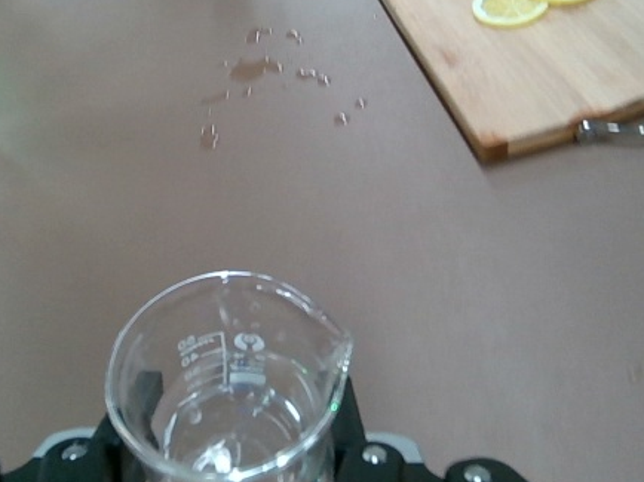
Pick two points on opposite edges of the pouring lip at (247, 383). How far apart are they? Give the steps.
Actual span: about 5.9 cm
Opposite edges: (113, 350), (339, 407)
Span in pixels = sqrt((339 - 113)^2 + (407 - 350)^2) = 233 px
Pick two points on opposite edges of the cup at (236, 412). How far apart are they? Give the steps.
Actual span: about 5.2 cm
Opposite edges: (105, 393), (330, 427)
Span in pixels = sqrt((330 - 105)^2 + (427 - 393)^2) = 228 px
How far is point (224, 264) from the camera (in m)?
0.37
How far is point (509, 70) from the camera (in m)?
0.41
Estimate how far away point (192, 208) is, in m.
0.42
